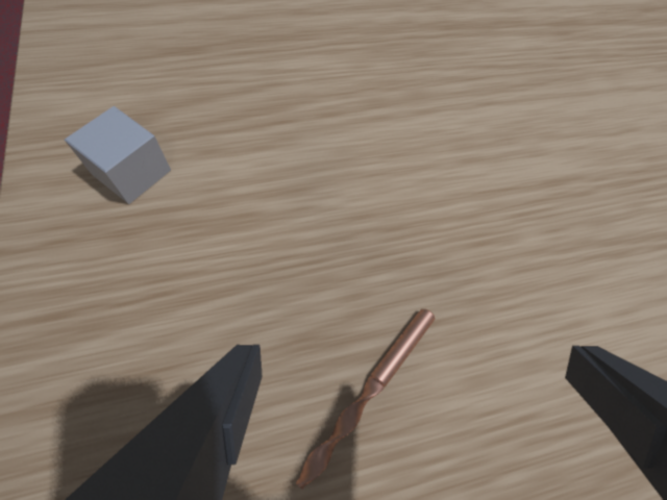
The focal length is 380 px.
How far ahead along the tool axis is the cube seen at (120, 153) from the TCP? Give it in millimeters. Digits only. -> 132
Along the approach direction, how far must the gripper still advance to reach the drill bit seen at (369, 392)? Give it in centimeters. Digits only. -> 8.0
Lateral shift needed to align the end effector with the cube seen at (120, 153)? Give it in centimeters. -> left: 13.7
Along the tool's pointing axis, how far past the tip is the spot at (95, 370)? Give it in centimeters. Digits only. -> 8.1
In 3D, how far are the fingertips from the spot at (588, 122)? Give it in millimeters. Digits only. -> 300
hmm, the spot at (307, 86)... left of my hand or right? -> left
